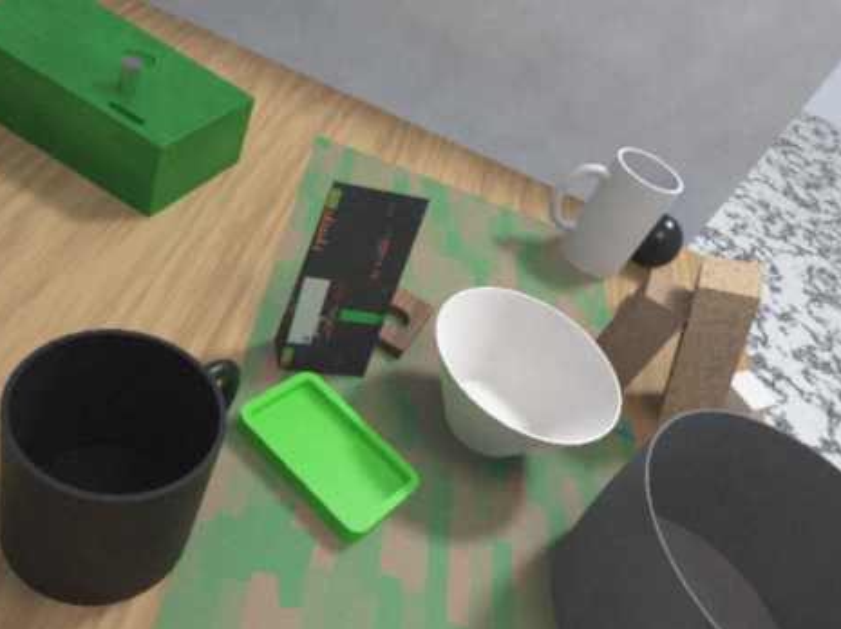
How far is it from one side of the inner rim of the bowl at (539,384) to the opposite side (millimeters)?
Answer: 129 millimetres
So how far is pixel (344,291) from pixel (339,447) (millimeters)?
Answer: 97 millimetres
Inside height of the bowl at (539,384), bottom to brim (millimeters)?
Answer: 62 millimetres
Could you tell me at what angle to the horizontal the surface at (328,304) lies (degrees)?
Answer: 79 deg
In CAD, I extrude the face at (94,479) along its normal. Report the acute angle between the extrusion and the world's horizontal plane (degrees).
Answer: 90 deg
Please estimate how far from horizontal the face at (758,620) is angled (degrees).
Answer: 0 deg
